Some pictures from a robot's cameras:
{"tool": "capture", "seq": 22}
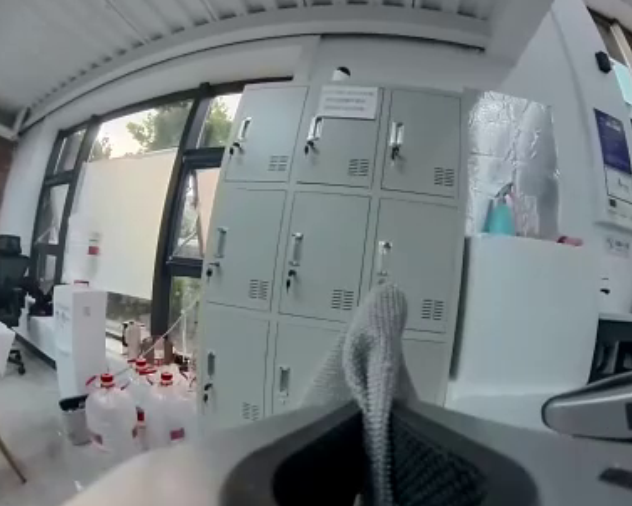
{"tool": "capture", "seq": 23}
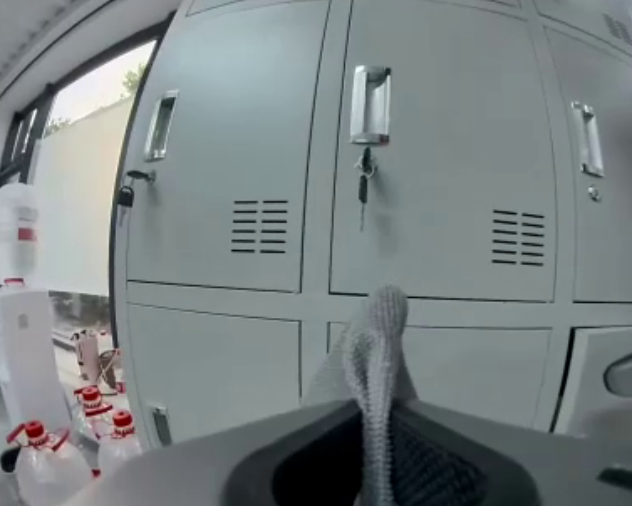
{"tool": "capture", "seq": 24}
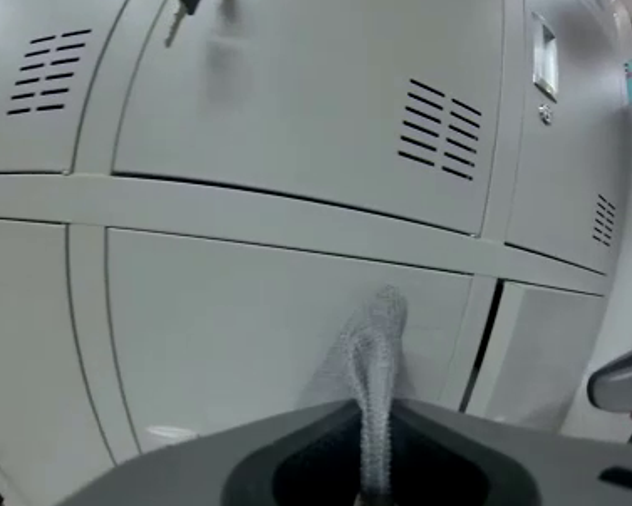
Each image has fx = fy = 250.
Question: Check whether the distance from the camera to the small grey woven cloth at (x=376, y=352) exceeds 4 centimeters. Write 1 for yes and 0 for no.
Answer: 1

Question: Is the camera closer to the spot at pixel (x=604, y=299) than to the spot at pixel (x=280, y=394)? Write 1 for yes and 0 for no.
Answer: 0

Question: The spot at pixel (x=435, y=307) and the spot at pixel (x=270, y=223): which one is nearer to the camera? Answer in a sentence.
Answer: Between the spot at pixel (x=435, y=307) and the spot at pixel (x=270, y=223), the one more in the foreground is the spot at pixel (x=270, y=223).

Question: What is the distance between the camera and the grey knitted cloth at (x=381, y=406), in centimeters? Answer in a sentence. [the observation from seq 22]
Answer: The grey knitted cloth at (x=381, y=406) appears at a camera distance of 8.5 centimeters.

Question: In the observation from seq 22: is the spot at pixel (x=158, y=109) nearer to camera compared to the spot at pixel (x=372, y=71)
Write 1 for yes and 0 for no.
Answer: 0

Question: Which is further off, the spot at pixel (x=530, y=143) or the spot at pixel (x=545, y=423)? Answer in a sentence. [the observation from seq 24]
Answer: Between the spot at pixel (x=545, y=423) and the spot at pixel (x=530, y=143), the one that lies farther from the camera is the spot at pixel (x=545, y=423).

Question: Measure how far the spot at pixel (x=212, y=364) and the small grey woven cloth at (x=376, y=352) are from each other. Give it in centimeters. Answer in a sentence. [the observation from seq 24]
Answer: Taking depth into account, the spot at pixel (x=212, y=364) and the small grey woven cloth at (x=376, y=352) are 11.6 centimeters apart.

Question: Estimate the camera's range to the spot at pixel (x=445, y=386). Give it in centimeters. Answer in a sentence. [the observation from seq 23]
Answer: From where the picture was taken, the spot at pixel (x=445, y=386) is about 22.6 centimeters away.

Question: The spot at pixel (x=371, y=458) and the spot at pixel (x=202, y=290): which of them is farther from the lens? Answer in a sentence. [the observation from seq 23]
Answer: Of the spot at pixel (x=371, y=458) and the spot at pixel (x=202, y=290), the camera is farther from the spot at pixel (x=202, y=290).

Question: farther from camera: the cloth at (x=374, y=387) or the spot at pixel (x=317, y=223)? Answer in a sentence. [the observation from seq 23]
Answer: Depth comparison of the cloth at (x=374, y=387) and the spot at pixel (x=317, y=223): the farther is the spot at pixel (x=317, y=223).

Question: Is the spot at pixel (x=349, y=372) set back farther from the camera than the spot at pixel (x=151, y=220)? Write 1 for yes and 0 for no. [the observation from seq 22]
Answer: 0

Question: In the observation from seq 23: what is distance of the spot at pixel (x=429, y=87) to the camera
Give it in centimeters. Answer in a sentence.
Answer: Relative to the camera, the spot at pixel (x=429, y=87) sits at a depth of 25.3 centimeters.

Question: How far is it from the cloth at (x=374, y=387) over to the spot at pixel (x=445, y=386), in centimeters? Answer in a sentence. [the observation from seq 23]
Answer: The straight-line distance between the cloth at (x=374, y=387) and the spot at pixel (x=445, y=386) is 20.0 centimeters.

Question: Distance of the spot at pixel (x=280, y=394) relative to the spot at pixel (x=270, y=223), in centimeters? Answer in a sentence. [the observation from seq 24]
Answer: The segment joining the spot at pixel (x=270, y=223) and the spot at pixel (x=280, y=394) has a length of 11.7 centimeters.

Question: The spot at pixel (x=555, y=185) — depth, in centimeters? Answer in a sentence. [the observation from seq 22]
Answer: The spot at pixel (x=555, y=185) is at a depth of 73.4 centimeters.

